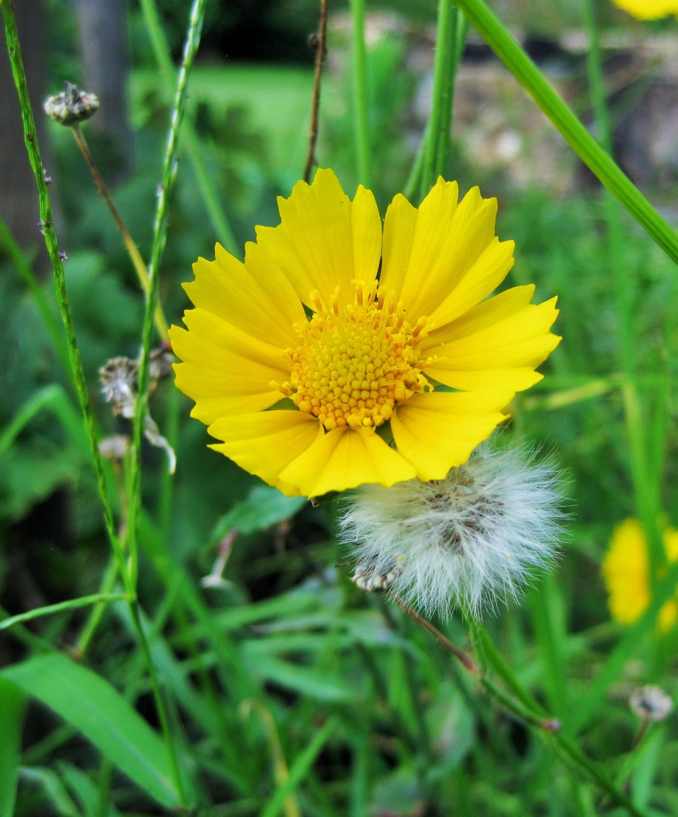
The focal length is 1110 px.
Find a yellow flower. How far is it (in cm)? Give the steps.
Position in the image: (360, 340)
Endpoints: (180, 386), (553, 301)
Size in pixels = sqrt((553 - 180)^2 + (386 - 301)^2) = 383 px
True size: about 4.9 cm
Depth = focal length * true size / size in pixels = 1110 * 4.9 / 383 = 14.2 cm
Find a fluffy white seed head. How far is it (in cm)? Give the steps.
Position in the image: (460, 532)
Endpoints: (355, 556), (558, 507)
Size in pixels = sqrt((558 - 355)^2 + (556 - 507)^2) = 209 px
True size: about 2.5 cm
Depth = focal length * true size / size in pixels = 1110 * 2.5 / 209 = 13.3 cm
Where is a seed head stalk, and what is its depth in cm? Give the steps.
Position in the image: (120, 226)
Endpoints: (74, 123), (166, 339)
Size in pixels = sqrt((166 - 74)^2 + (339 - 123)^2) = 235 px
True size: about 3.4 cm
Depth = focal length * true size / size in pixels = 1110 * 3.4 / 235 = 16.1 cm
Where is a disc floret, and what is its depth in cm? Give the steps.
Position in the image: (357, 359)
Endpoints: (308, 412), (404, 309)
Size in pixels = sqrt((404 - 308)^2 + (412 - 309)^2) = 141 px
True size: about 1.9 cm
Depth = focal length * true size / size in pixels = 1110 * 1.9 / 141 = 15.0 cm
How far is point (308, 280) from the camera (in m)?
0.15
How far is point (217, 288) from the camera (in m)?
0.14
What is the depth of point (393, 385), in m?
0.14
